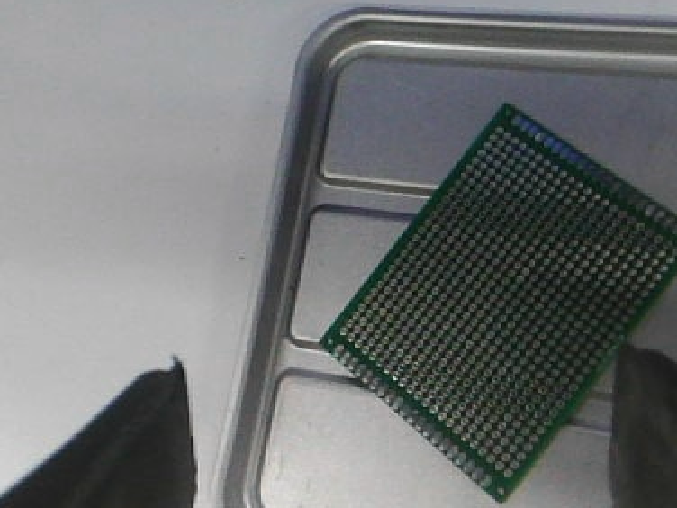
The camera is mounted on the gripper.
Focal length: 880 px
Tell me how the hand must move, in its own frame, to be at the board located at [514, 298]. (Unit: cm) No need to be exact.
3 cm to the right; 3 cm down; 10 cm forward
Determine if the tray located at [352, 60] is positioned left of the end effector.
yes
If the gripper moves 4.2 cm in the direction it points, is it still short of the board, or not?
yes
